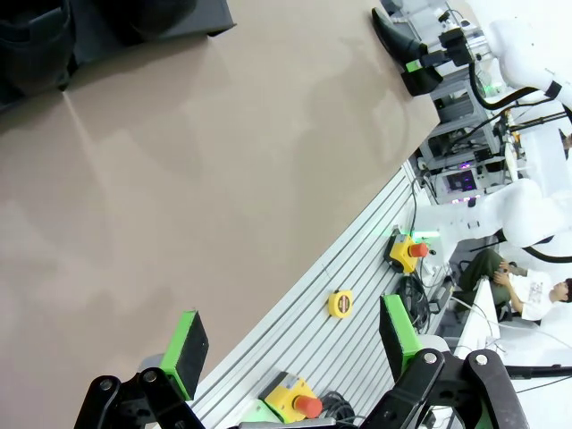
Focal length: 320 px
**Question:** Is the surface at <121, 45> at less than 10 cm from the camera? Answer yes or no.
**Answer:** No.

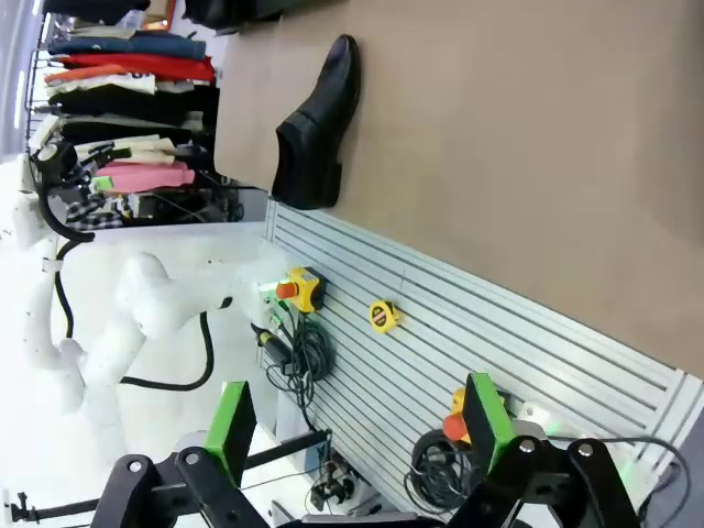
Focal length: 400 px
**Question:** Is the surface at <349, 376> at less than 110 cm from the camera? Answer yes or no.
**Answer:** Yes.

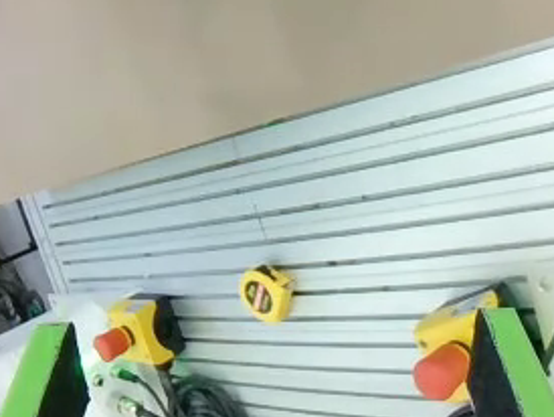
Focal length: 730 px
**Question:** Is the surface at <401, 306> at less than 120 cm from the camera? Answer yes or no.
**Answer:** Yes.

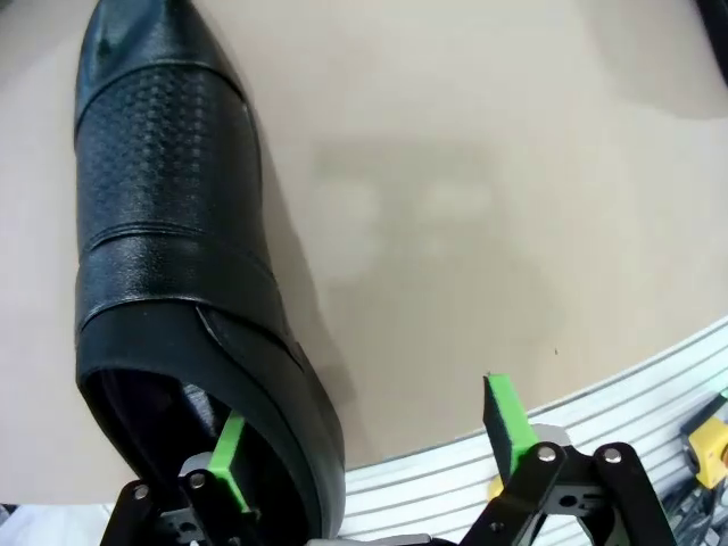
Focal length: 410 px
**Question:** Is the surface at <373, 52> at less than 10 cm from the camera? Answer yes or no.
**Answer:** No.

